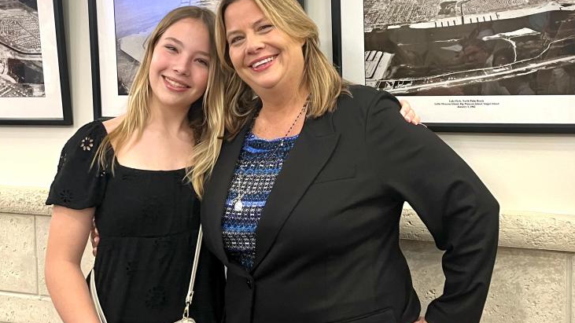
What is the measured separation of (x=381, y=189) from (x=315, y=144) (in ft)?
0.61

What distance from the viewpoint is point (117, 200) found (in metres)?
1.53

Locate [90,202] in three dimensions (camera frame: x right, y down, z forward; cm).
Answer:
(-49, 10, 151)

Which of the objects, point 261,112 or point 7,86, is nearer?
point 261,112

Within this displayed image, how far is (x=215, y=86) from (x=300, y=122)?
278 millimetres

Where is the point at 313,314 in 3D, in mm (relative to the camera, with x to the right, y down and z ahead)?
(59, 351, 1395)

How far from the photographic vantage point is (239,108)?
168cm

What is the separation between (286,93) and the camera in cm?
153

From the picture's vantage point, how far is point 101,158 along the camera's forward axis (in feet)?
5.02

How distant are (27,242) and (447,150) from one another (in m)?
1.66

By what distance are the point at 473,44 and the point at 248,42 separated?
2.15 ft

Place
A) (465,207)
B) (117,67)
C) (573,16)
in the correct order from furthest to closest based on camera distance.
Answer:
(117,67) → (573,16) → (465,207)

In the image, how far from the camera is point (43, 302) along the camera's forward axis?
2286 millimetres

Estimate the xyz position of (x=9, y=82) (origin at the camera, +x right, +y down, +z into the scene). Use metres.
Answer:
(-1.04, -0.30, 2.26)

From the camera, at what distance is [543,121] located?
1.68 m

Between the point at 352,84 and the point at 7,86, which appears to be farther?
the point at 7,86

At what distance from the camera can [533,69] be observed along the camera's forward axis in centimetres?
167

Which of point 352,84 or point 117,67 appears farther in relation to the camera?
point 117,67

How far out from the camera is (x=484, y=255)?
1.36 meters

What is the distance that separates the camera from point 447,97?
1.75m

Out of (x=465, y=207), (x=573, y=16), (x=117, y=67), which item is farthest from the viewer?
(x=117, y=67)

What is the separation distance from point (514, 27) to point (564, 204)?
1.66 feet

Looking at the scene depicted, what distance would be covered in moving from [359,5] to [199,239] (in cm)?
82
